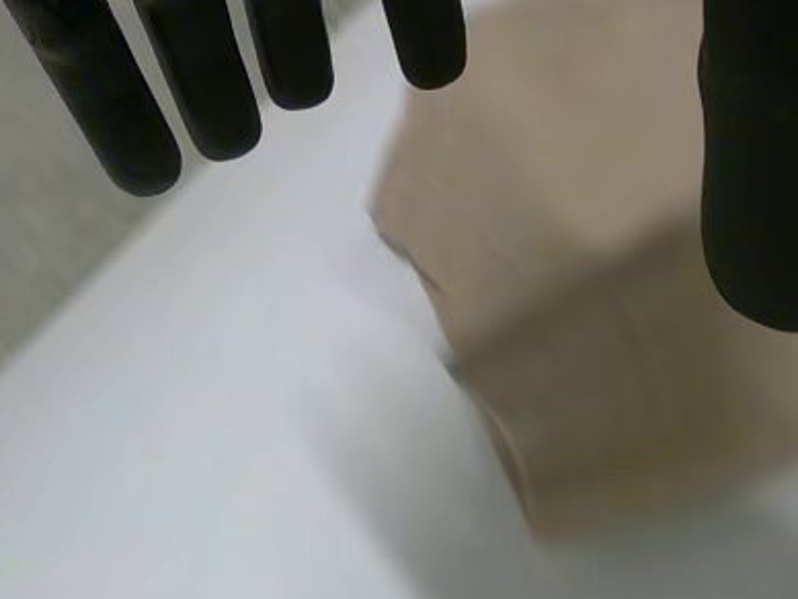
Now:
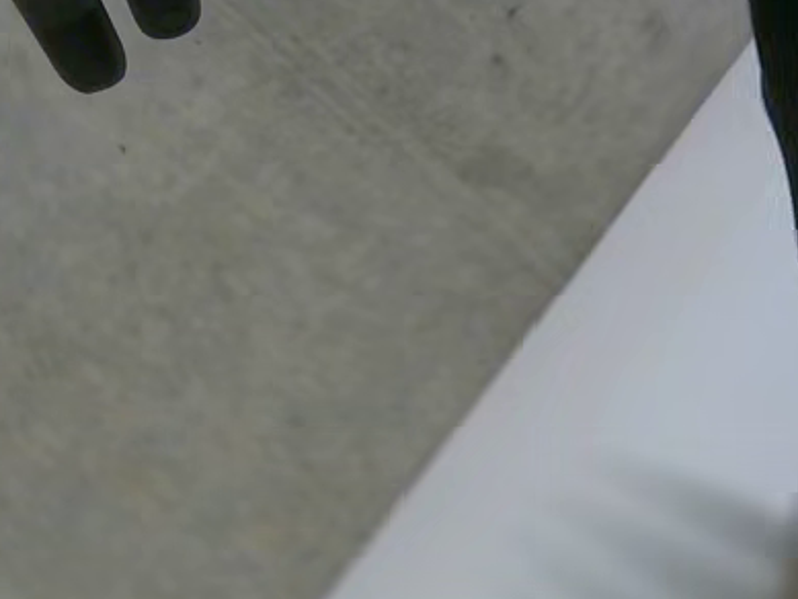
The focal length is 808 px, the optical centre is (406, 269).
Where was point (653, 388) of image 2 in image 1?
[393, 104]
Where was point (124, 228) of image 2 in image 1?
out of view
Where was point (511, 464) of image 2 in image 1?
[272, 161]
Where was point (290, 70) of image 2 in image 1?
out of view
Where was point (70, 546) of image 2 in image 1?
out of view
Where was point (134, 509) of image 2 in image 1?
out of view
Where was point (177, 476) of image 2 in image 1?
out of view
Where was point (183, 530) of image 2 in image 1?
out of view
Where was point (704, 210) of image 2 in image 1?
out of view
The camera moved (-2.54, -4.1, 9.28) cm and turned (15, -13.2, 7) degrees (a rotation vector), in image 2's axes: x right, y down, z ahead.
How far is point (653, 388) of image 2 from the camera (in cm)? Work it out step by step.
Same point in image 1: (393, 104)
Lens distortion: small
Corrected for the turn = (393, 104) rotated by (-15, 13.2, -7) degrees = (574, 308)
Disparity in y = 308 - 388 = -80 px
Pixels from centre = 308 - 269 = 39 px
Depth = (focal length * move down - pixels from centre * move ahead) / disparity = (808 * (-4.1) - 39 * 9.28) / (-80) = (-3312.8 - 361.92) / (-80) = -3674.72 / (-80) = 45.9 cm
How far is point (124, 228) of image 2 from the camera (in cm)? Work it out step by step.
Same point in image 1: out of view, so can't triangulate
Estimated depth ~ 54.9 cm
